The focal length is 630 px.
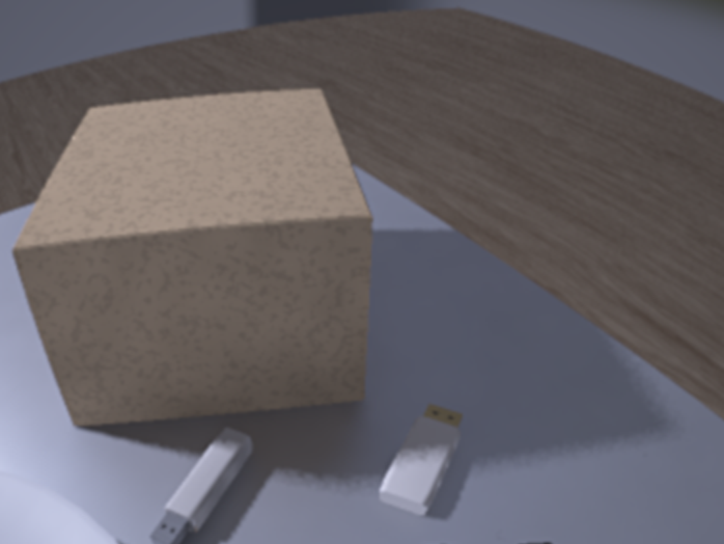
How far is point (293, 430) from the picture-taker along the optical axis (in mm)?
238

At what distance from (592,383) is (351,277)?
0.125 meters

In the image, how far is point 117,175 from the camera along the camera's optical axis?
0.229 meters

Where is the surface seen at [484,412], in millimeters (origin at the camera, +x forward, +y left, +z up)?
(249, -50, -56)

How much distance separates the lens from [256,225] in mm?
199

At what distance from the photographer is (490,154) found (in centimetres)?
268.0

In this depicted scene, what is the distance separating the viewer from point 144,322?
212 mm

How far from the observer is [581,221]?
2.222 meters

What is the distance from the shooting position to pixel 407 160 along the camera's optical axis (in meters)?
2.578

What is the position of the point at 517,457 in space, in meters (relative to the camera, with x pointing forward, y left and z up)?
(0.229, -0.059, -0.070)

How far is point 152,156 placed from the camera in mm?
243
